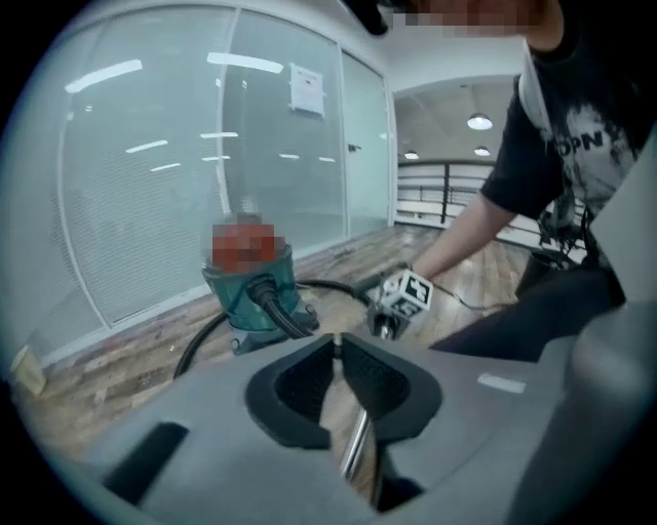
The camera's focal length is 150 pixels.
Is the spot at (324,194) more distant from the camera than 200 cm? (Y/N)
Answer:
N
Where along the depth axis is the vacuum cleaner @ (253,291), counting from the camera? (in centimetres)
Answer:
41.6
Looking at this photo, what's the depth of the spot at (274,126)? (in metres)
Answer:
0.847
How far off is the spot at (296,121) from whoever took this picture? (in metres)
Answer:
0.925
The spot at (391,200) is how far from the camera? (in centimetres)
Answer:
207.0
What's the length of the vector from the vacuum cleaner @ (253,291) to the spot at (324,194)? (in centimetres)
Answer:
114.8
